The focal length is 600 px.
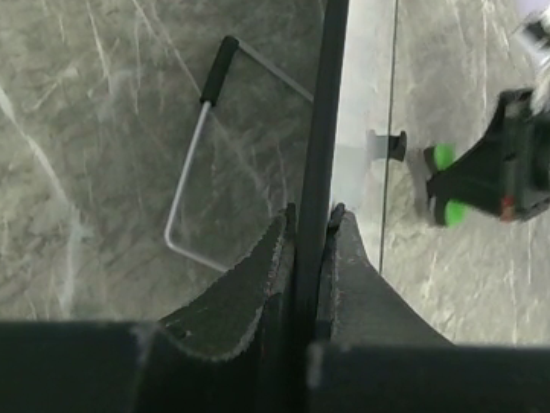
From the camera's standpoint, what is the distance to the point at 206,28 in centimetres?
39.2

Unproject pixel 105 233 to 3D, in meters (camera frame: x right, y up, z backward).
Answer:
(-0.091, -0.014, -0.338)

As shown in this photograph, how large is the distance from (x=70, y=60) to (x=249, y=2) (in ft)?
0.47

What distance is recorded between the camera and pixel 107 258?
1.108ft

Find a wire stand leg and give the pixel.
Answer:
[188, 160]

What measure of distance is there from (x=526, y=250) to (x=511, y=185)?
0.28 metres

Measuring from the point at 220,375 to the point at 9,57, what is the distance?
0.31 meters

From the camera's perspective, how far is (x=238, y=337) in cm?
7.5

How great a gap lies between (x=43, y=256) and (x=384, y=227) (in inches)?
10.98

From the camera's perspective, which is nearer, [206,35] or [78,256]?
[78,256]

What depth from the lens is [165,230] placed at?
362mm

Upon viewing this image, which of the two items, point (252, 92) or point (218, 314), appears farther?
point (252, 92)

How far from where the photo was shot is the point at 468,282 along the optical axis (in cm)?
58.5

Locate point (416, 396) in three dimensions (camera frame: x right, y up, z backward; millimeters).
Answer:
(7, -10, -31)

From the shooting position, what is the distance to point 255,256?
0.364ft

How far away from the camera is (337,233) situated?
0.12 m

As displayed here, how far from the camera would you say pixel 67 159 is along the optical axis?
326 mm

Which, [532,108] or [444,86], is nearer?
[532,108]
